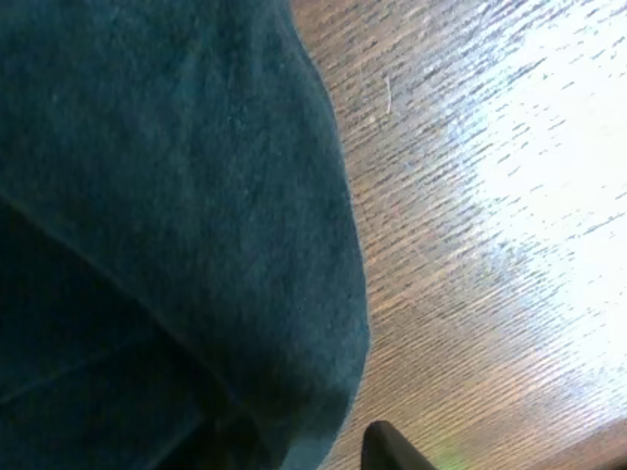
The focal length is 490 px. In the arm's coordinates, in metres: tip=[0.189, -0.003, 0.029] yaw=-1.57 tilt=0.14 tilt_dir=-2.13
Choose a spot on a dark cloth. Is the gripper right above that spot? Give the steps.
Dark cloth: at (93, 296)
Spot straight below the gripper: (275, 323)
Gap right in the image ≈ -0.041 m
Gap up in the image ≈ 0.019 m
Image right, in the arm's axes = (cos(yaw), sin(yaw)) = (cos(-1.57), sin(-1.57)) = (0.001, -1.000)
Image up, in the arm's axes = (-sin(yaw), cos(yaw)) = (1.000, 0.001)
Move = gap right · image right + gap up · image up = -0.041 · (0.001, -1.000) + 0.019 · (1.000, 0.001) = (0.019, 0.041) m
New position = tip + move = (0.189, -0.003) + (0.019, 0.041) = (0.208, 0.038) m
Distance to move = √(0.019² + 0.041²) = 0.045 m
Lined up (within 0.02 m)? 0.045 ≥ 0.02, so no
